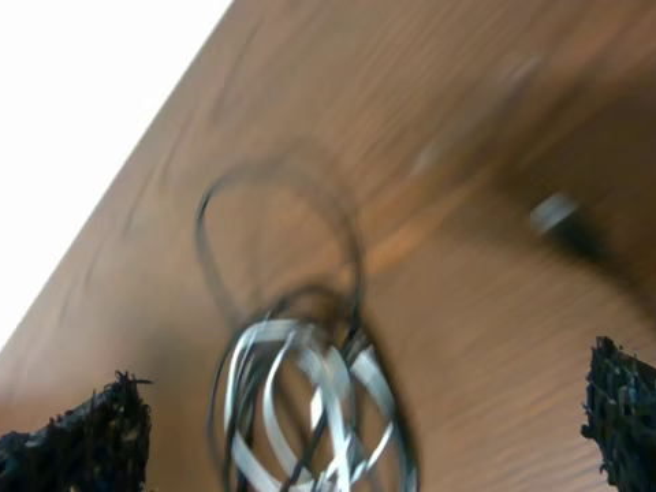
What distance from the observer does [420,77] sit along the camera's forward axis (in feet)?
0.89

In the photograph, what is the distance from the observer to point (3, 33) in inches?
16.54

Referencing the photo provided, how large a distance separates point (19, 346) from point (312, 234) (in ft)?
2.17

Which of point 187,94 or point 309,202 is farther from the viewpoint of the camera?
point 187,94

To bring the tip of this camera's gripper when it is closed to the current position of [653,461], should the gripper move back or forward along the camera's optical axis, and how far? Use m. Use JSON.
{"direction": "back", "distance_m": 0.030}

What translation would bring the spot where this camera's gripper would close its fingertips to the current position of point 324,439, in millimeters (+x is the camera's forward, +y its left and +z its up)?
(179, 7, -85)

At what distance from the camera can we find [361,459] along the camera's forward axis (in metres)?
0.25

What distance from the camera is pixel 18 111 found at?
48.2 cm

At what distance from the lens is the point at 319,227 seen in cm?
30.9

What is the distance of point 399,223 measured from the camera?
263 millimetres

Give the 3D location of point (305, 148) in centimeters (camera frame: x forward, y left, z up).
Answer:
(33.3, 1.6, 7.3)

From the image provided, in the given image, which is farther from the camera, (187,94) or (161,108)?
(161,108)

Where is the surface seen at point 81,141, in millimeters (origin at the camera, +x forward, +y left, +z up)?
(536, 291, 124)

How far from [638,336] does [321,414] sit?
0.18 meters

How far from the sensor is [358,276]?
0.910 ft

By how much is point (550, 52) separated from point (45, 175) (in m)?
0.57

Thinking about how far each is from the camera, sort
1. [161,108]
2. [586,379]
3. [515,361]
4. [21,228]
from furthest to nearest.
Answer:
1. [21,228]
2. [161,108]
3. [515,361]
4. [586,379]

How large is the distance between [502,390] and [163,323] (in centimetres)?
32.9

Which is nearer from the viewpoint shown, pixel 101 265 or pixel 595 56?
pixel 595 56

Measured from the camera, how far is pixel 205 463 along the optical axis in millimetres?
351

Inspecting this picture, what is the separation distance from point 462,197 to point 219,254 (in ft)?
0.74

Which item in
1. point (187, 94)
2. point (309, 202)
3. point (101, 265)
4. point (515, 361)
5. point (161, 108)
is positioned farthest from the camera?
point (101, 265)

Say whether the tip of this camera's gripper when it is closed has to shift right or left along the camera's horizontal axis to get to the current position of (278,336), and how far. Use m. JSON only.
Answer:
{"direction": "left", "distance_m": 0.040}

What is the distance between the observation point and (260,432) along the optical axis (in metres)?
0.32

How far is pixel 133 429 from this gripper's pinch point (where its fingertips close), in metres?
0.05

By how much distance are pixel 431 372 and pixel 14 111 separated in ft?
1.66

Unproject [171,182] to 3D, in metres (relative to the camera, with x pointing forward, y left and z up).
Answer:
(0.471, 0.162, 0.066)
